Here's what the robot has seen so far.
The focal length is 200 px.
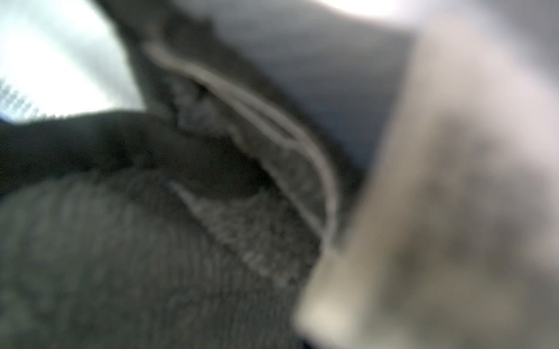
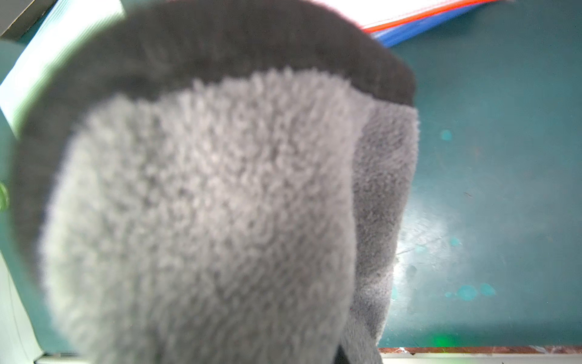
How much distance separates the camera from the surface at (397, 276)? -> 23.7 cm
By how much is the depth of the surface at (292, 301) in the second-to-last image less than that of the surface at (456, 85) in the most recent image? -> 12.9 cm
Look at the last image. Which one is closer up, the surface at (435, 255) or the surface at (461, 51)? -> The surface at (461, 51)
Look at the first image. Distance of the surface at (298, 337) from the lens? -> 6.1 cm
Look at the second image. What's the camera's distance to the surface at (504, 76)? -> 18.6 cm
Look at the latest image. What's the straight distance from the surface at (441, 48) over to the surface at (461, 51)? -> 1.7 cm
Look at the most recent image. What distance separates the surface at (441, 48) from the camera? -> 19.5 cm
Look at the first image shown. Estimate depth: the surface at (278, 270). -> 5.1 cm
